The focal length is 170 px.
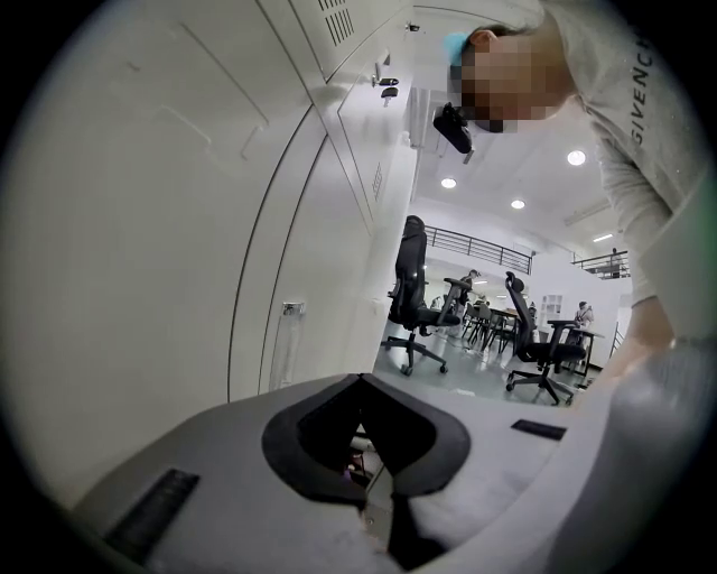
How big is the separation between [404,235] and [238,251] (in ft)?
4.695

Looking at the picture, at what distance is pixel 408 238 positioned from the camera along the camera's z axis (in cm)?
133.1

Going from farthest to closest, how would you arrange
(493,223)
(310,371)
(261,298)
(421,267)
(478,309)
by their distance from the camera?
1. (493,223)
2. (478,309)
3. (421,267)
4. (310,371)
5. (261,298)

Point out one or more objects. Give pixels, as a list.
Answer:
- lockers (168, 223)

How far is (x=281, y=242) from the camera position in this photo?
0.109 m

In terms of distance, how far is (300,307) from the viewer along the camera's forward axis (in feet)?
0.517

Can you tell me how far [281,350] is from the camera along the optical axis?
0.139 metres

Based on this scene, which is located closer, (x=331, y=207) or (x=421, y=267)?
(x=331, y=207)

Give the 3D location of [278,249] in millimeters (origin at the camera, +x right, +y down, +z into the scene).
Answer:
(-57, -27, 108)

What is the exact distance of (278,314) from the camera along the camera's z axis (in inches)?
4.93

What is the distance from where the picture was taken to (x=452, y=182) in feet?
16.652

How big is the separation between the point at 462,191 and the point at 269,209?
25.092 feet

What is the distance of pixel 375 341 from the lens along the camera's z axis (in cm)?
40.1

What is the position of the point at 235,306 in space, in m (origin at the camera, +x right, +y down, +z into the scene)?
(-0.071, 0.011, 0.083)

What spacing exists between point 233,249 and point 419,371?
4.902 feet

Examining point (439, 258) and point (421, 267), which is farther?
point (439, 258)

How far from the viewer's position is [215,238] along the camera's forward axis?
6.2cm

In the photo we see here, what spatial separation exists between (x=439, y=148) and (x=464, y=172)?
4.146 feet
